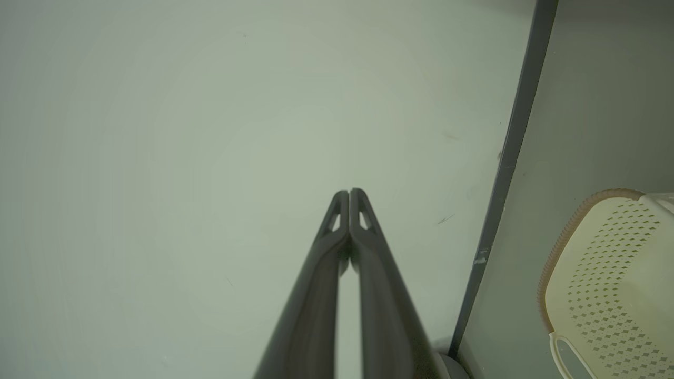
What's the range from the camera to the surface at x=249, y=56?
0.48 metres.
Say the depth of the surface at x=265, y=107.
0.53 metres.
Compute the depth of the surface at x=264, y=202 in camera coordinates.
0.64 metres.
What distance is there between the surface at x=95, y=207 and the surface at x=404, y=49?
0.76 metres.
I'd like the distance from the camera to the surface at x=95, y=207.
0.57 metres.
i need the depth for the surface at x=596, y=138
0.43 metres.
